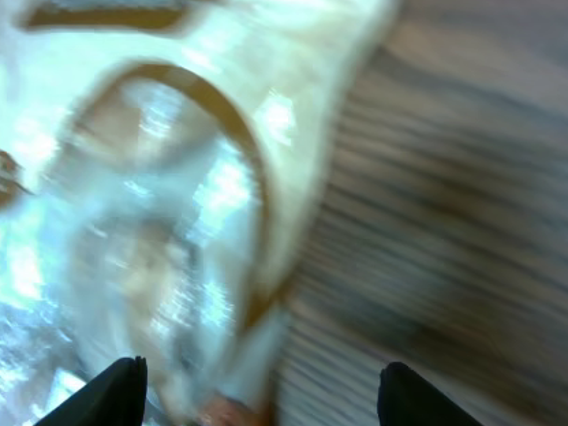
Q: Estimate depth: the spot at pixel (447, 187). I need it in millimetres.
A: 115 mm
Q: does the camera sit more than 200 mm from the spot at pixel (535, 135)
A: no
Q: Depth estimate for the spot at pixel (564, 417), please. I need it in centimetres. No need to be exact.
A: 10 cm
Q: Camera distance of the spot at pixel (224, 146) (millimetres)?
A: 119 mm
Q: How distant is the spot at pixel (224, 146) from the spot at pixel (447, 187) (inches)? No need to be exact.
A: 2 in
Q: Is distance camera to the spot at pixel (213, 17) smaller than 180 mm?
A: yes
